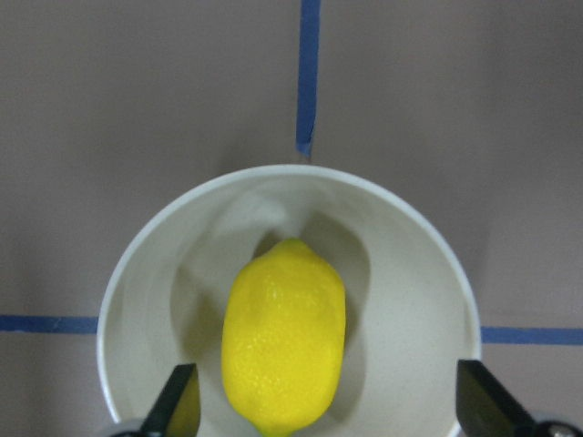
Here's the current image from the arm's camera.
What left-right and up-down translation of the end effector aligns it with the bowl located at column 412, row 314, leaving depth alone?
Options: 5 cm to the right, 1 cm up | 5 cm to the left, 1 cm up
5 cm to the right, 1 cm up

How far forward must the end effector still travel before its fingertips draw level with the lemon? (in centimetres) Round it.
2 cm

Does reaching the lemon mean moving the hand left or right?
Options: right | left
left

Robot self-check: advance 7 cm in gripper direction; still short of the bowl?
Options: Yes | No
No

